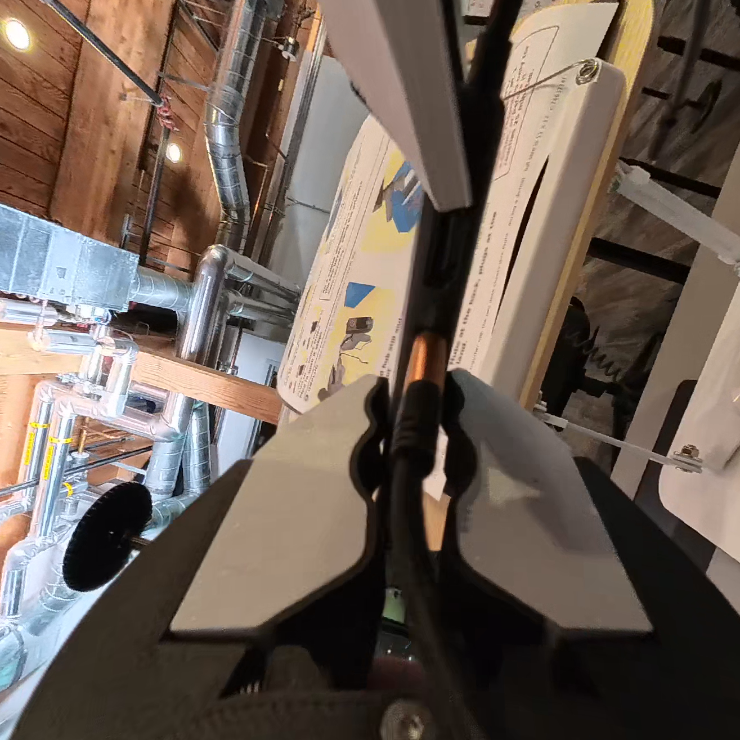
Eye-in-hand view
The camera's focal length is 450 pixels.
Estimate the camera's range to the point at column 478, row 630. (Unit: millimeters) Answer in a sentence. Seen from the camera, the point at column 478, row 630 lies at a depth of 65 mm.
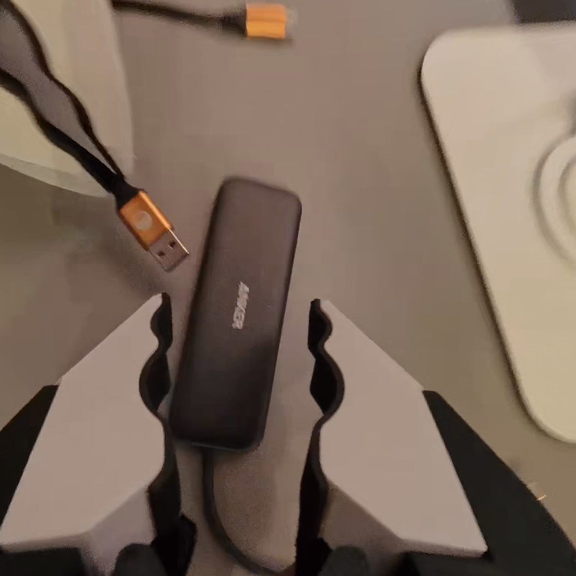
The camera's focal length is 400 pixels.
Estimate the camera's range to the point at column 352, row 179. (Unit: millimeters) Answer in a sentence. Seen from the camera, the point at column 352, row 179 lies at a depth of 222 mm.
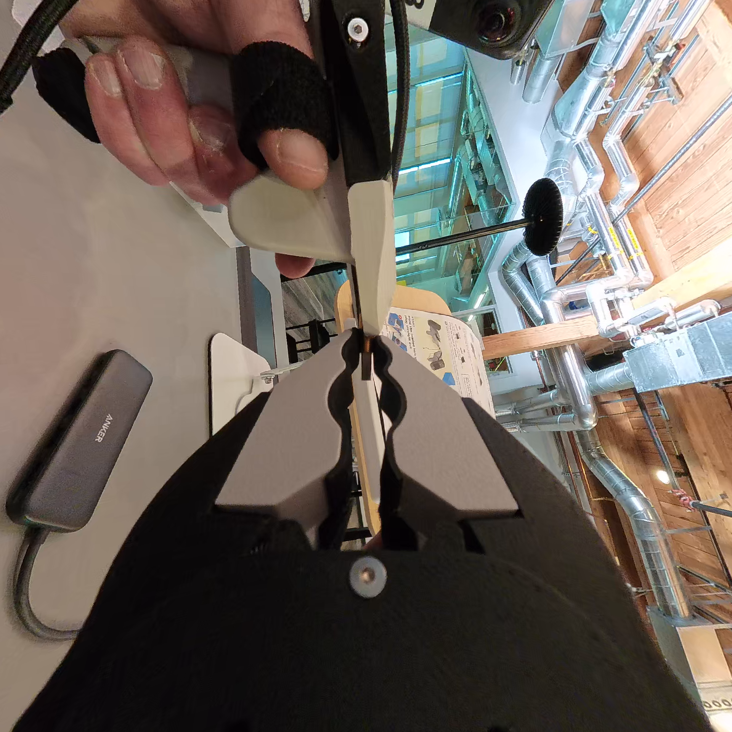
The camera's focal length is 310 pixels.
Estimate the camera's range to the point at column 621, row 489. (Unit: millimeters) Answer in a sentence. Seen from the camera, the point at column 621, row 489 lies at a depth of 2759 mm.
